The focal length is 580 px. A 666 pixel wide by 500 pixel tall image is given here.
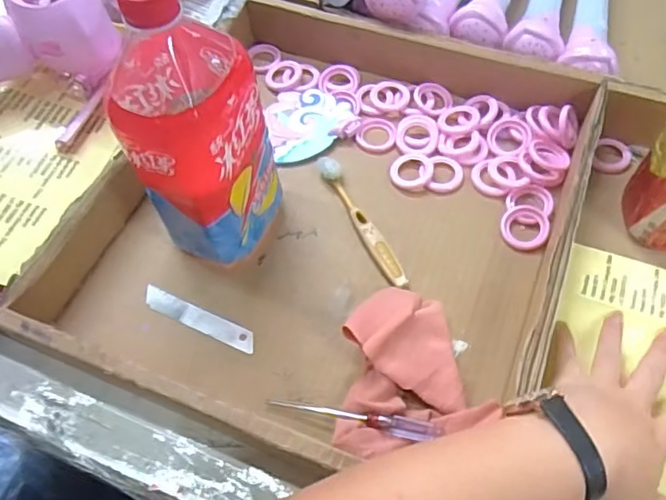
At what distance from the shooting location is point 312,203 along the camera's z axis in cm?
49.2

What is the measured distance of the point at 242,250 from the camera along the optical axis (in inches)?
17.67

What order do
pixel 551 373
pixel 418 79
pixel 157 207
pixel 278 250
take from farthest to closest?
pixel 418 79, pixel 278 250, pixel 157 207, pixel 551 373

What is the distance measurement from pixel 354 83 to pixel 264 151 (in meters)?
0.174

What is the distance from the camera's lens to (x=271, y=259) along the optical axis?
47.0 cm

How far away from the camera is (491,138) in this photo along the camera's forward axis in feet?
1.677

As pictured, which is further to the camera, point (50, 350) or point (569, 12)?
point (569, 12)

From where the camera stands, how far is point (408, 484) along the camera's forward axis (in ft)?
0.913

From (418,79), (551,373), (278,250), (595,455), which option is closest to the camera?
(595,455)

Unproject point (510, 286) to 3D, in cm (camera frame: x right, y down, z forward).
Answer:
(13.7, 2.8, 44.5)

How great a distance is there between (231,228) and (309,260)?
78mm

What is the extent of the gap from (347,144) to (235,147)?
6.58 inches

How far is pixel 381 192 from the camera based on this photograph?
49.5cm

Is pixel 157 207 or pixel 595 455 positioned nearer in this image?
pixel 595 455

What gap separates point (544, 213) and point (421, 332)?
5.89 inches

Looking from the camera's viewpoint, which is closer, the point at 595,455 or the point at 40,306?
the point at 595,455

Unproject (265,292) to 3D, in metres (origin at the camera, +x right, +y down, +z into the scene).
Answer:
(-0.053, 0.033, 0.454)

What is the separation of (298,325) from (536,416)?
19.1cm

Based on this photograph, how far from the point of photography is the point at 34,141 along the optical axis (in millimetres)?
495

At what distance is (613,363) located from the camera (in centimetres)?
39.3

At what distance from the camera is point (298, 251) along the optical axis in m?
0.474

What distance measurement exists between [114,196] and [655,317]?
421 millimetres

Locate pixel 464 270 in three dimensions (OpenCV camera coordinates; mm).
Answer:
(104, 16, 457)
